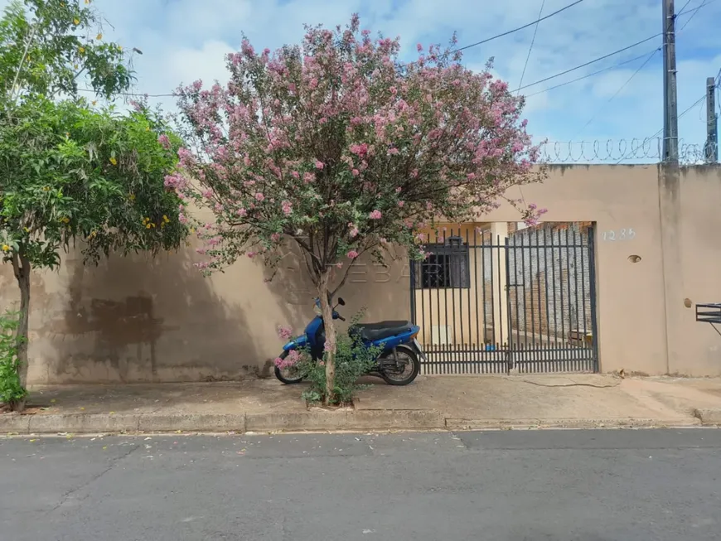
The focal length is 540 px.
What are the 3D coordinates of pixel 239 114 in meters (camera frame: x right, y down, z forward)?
(-1.38, -1.77, 6.09)

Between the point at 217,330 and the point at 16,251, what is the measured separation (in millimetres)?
3572

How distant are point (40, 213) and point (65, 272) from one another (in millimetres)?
3259

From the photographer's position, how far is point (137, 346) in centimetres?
893

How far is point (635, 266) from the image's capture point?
9344 millimetres

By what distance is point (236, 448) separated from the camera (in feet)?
18.7

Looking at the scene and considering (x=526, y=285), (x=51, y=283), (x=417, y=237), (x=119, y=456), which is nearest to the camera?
(x=119, y=456)

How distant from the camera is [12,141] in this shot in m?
5.71

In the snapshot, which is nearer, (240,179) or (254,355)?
(240,179)

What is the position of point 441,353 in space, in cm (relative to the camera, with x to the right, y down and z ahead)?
(139, 143, 921)

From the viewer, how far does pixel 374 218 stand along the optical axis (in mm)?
5992

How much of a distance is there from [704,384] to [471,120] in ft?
19.8

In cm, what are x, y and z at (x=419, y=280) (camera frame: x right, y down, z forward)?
(107, 18, 966)

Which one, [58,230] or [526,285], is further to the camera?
[526,285]

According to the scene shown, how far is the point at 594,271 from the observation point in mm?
9406

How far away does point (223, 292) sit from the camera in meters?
9.05

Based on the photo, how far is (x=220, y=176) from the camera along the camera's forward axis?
624 cm

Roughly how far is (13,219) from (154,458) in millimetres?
3058

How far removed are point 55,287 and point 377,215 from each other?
6180mm

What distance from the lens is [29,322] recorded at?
885cm

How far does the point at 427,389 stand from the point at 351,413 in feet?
6.06

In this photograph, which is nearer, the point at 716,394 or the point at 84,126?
the point at 84,126

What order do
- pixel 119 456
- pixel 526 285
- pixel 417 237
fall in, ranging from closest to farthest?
pixel 119 456, pixel 417 237, pixel 526 285
